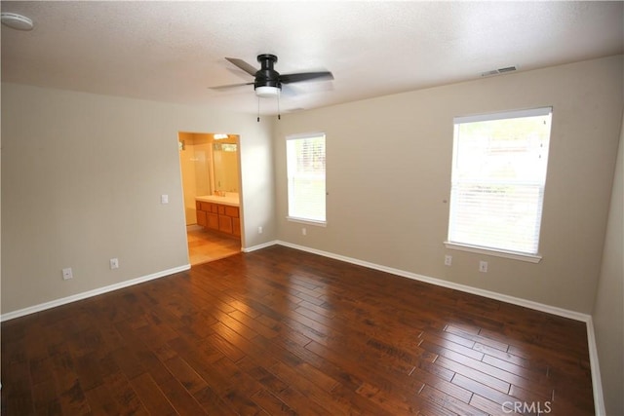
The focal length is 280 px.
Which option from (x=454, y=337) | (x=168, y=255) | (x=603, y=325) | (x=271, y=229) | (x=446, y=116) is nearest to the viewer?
(x=603, y=325)

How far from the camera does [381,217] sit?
411 centimetres

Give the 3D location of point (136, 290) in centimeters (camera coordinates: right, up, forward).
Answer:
(-230, -108, 369)

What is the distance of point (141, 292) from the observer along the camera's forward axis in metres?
3.63

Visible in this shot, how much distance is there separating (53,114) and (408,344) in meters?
4.40

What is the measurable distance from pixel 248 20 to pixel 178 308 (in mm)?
2936

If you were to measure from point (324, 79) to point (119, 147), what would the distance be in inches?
117

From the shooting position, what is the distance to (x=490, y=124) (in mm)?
3107

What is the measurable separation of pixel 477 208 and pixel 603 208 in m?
1.02

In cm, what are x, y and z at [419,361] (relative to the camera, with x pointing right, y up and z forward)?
(86, -124, 227)

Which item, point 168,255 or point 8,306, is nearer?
point 8,306

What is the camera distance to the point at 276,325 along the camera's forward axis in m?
2.81

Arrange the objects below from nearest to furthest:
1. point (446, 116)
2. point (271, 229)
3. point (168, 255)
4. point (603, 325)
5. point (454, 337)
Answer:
point (603, 325) < point (454, 337) < point (446, 116) < point (168, 255) < point (271, 229)

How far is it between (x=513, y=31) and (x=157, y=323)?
12.9ft

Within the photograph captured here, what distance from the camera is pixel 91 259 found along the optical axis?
3.52m

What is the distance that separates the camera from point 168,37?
194cm

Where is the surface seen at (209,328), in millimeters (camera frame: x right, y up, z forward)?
(-1011, -1189, 2779)

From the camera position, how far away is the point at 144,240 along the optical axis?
3.97 metres

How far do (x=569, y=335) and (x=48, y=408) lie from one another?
13.6 ft

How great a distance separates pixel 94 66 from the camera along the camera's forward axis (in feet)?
8.13

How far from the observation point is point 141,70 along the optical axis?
2.60 m

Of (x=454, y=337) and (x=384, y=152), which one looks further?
(x=384, y=152)

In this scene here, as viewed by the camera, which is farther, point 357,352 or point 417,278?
point 417,278
